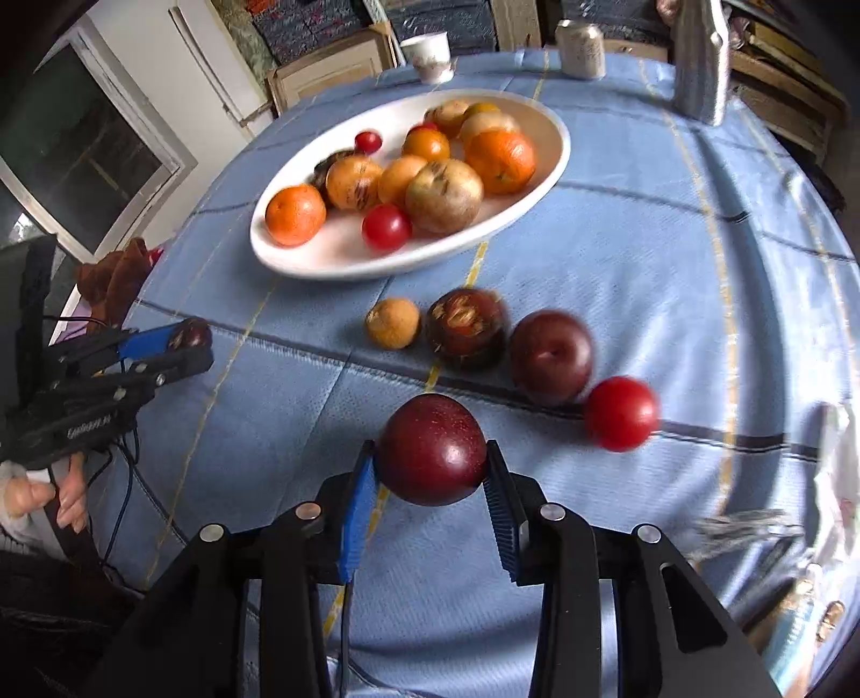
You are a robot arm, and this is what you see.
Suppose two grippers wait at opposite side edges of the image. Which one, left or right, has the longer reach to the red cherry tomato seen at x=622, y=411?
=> Left.
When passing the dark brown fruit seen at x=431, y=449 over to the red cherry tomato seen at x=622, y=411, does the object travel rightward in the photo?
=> Yes.
